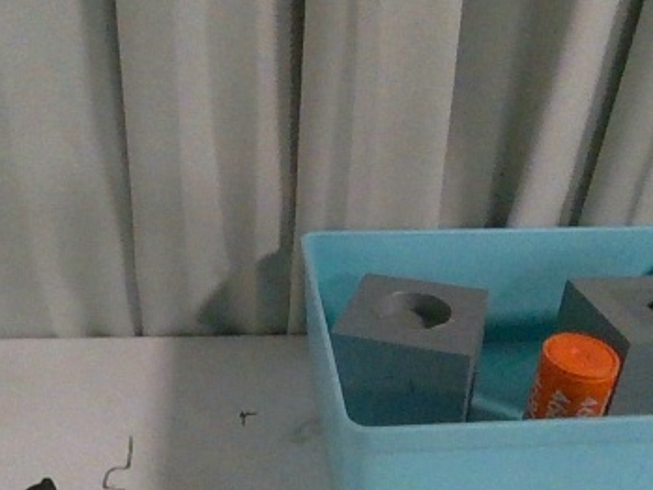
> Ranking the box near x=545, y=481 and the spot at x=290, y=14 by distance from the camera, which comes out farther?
spot at x=290, y=14
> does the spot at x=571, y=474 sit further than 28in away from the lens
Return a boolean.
False
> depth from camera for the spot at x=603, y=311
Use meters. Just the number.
0.505
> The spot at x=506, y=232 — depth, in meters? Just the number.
0.580
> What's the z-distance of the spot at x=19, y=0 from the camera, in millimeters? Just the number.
477
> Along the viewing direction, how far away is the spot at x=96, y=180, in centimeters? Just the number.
54.3
